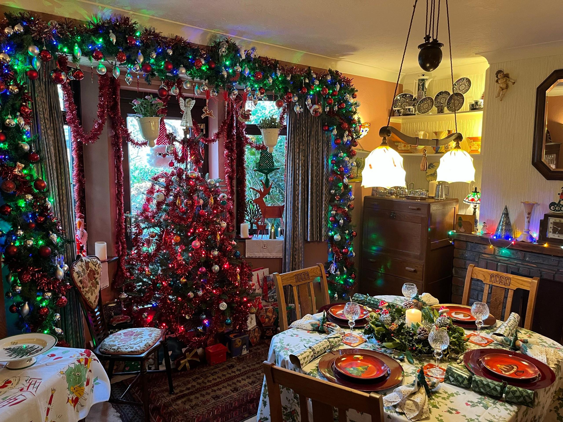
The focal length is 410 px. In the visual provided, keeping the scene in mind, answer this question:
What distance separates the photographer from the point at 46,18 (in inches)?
105

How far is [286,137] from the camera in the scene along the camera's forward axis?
13.6 ft

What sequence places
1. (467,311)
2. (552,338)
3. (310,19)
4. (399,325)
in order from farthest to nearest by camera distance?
(552,338)
(310,19)
(467,311)
(399,325)

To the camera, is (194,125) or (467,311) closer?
(467,311)

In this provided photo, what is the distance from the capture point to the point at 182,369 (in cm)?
335

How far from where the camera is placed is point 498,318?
8.82 feet

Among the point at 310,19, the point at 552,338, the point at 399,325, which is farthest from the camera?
the point at 552,338

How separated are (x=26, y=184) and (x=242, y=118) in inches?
75.2

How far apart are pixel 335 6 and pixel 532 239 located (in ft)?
8.70

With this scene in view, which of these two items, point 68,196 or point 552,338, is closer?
point 68,196

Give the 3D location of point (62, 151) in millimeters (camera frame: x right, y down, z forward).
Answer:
(-1510, -410, 2822)

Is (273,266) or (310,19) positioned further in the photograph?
(273,266)

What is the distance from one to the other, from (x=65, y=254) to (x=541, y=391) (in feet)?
9.30

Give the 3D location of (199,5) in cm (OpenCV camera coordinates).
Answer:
(-55, -138, 275)

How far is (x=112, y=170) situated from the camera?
11.3 ft

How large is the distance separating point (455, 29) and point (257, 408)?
319 cm

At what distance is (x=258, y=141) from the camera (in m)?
4.38

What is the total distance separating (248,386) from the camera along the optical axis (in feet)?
10.3

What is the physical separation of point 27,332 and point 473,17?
3611 millimetres

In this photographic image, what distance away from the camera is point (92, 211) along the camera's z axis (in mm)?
3463

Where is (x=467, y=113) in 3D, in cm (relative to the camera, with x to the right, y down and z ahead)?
(194, -102, 427)

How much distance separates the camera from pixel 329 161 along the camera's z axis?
14.2ft

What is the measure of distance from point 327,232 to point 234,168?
121 cm
